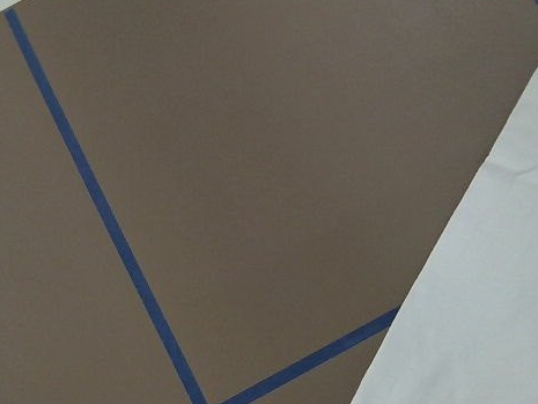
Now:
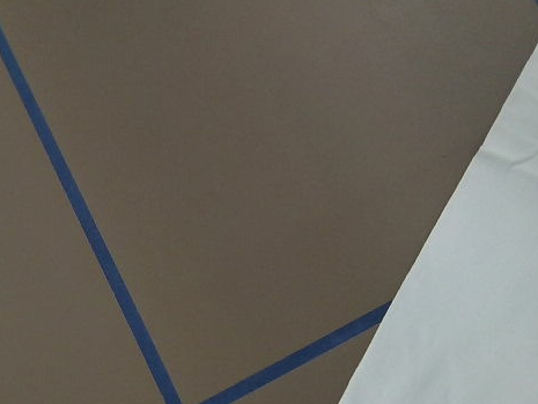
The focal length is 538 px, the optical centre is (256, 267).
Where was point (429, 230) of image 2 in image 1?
[437, 239]
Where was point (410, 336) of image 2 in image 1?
[418, 339]
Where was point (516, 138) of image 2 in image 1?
[521, 148]
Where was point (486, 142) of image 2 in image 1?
[492, 153]
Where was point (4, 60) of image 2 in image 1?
[33, 79]
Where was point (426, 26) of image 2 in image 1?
[435, 38]
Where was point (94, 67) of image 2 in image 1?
[118, 85]
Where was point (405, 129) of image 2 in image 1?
[414, 140]
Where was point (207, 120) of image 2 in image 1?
[226, 135]
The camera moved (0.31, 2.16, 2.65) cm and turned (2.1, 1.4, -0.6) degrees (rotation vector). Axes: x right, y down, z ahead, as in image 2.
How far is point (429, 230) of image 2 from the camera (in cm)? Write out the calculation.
Same point in image 1: (437, 239)
Lens distortion: small
Without the rotation = (437, 239) rotated by (-2.1, -1.4, 0.6) degrees = (422, 261)
Shift in y = 261 - 230 = 31 px
Pixels from centre = 261 - 267 = -6 px
Depth = (focal length · move down - pixels from centre · move ahead) / shift = (538 · 2.16 - (-6) · 2.65) / 31 = (1162.08 - (-15.9)) / 31 = 1177.98 / 31 = 38.0 cm
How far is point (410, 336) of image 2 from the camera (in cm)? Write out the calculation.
Same point in image 1: (418, 339)
Lens distortion: small
Without the rotation = (418, 339) rotated by (-2.1, -1.4, 0.6) degrees = (404, 360)
Shift in y = 360 - 336 = 24 px
Pixels from centre = 360 - 267 = 93 px
Depth = (focal length · move down - pixels from centre · move ahead) / shift = (538 · 2.16 - 93 · 2.65) / 24 = (1162.08 - 246.45) / 24 = 915.63 / 24 = 38.2 cm
